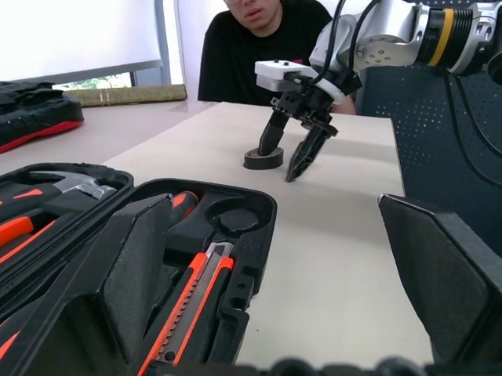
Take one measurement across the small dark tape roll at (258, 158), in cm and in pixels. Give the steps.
True size ≈ 5.0 cm
Edge pixels: (244, 159), (282, 158)
Size in the image = √((282 − 244)² + (159 − 158)²) = 38 px
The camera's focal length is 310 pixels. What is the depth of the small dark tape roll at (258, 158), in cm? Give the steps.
Distance from the camera = focal length × true size / size in the image = 310 × 5.0 / 38 = 40.8 cm
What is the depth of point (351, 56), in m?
0.32
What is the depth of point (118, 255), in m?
0.06
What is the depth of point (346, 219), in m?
0.29
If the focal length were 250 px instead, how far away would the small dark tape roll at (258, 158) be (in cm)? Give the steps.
Distance from the camera = focal length × true size / size in the image = 250 × 5.0 / 38 = 32.9 cm
